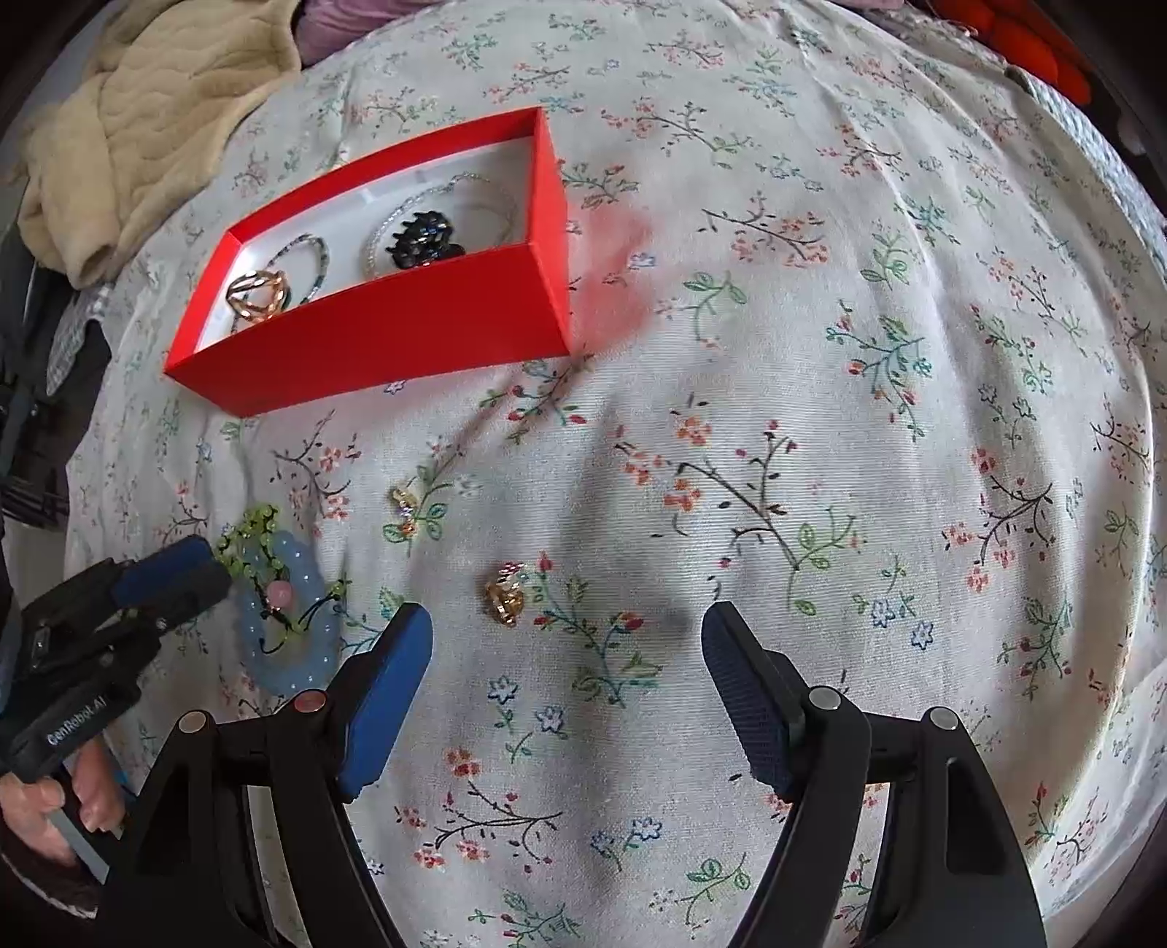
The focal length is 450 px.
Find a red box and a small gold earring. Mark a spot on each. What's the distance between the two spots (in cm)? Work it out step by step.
Red box: pixel (380, 328), depth: about 13.3 cm
Small gold earring: pixel (505, 593), depth: about 14.0 cm
Offset across the image: about 9.7 cm
Depth offset = 14.0 - 13.3 = 0.7 cm
Straight-line distance = sqrt(offset across the image^2 + depth offset^2) = sqrt(9.7^2 + 0.7^2) = 9.7 cm
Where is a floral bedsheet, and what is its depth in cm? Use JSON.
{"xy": [802, 328], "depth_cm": 13.6}
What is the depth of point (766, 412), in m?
0.132
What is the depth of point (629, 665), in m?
0.125
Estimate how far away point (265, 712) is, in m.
0.144
